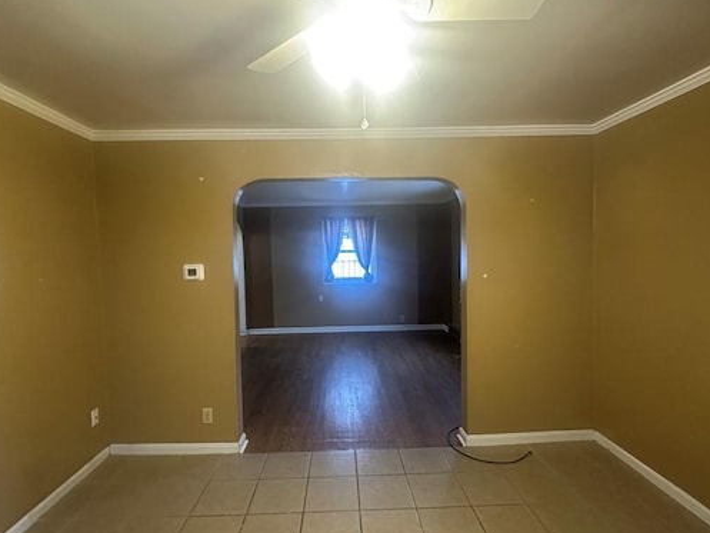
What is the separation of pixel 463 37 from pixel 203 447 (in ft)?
9.91

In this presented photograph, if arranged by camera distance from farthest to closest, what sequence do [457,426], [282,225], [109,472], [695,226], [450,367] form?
[282,225] > [450,367] > [457,426] > [109,472] > [695,226]

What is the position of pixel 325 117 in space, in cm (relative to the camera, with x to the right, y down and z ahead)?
(-20, -95, 260)

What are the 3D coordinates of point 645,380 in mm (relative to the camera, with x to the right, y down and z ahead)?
(1804, 712, 2562)

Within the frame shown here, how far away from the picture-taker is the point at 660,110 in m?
2.38

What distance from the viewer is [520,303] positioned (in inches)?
118

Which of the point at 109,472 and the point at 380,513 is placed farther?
the point at 109,472

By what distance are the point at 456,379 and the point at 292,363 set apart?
86.0 inches

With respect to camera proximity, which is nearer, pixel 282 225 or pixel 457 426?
pixel 457 426

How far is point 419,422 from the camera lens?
3.50 m

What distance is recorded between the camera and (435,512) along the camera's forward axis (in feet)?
7.48

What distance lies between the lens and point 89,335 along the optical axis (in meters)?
2.73

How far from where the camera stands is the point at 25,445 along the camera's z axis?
2132 millimetres

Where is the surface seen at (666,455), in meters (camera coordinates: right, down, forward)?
(1.82, 1.11, 2.42)

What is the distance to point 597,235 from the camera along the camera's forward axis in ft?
9.75

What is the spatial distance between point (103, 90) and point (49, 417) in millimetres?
1874

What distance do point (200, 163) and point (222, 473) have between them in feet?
6.99

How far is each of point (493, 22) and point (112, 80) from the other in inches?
70.3

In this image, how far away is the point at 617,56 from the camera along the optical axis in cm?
189

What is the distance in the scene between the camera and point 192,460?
9.33ft

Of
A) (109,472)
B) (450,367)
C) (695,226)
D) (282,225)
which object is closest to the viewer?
(695,226)

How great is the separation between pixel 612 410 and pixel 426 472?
1391mm

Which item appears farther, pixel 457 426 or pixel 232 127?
pixel 457 426
